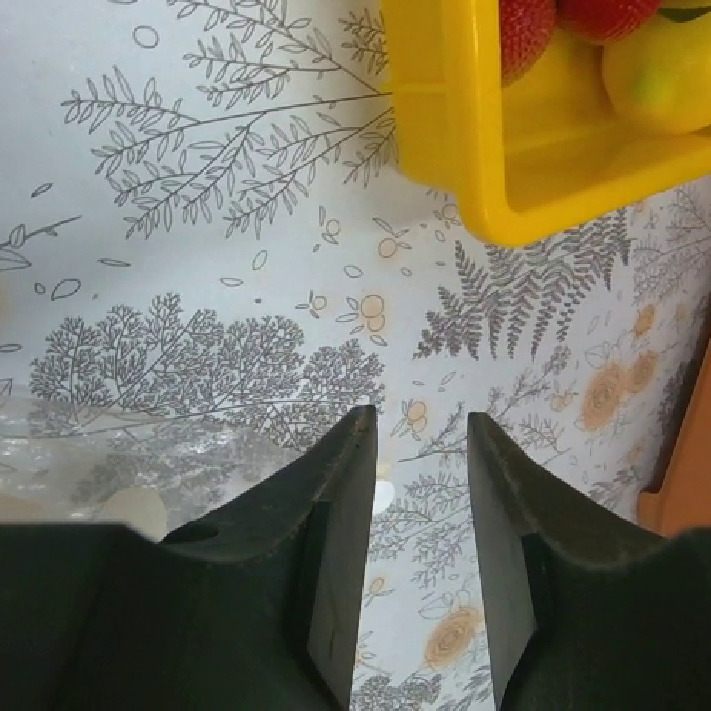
Which way along the image's horizontal axis does the yellow tray at [538, 158] need to go to meet the lemon at [674, 77]? Reply with left or right.
right
Moving forward 20 cm, would the gripper's fingertips go farther than the lemon at [674, 77]? Write 1 for yes and 0 for no.
1
